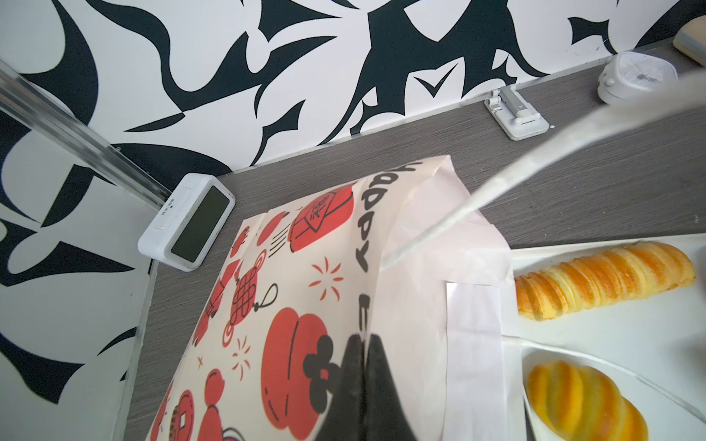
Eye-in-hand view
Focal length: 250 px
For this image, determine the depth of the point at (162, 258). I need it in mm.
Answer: 336 mm.
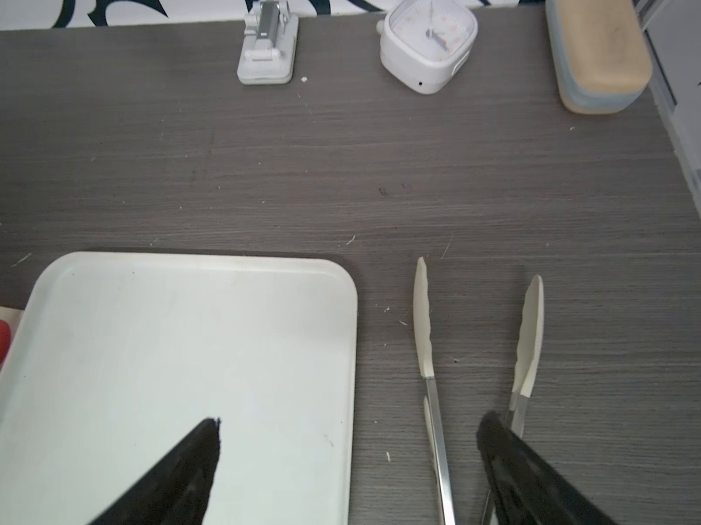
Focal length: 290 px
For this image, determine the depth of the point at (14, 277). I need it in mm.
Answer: 297 mm.
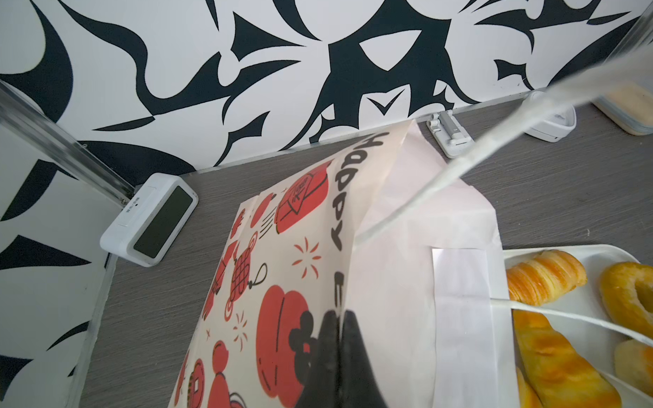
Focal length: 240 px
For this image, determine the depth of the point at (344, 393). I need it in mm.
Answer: 64 mm.
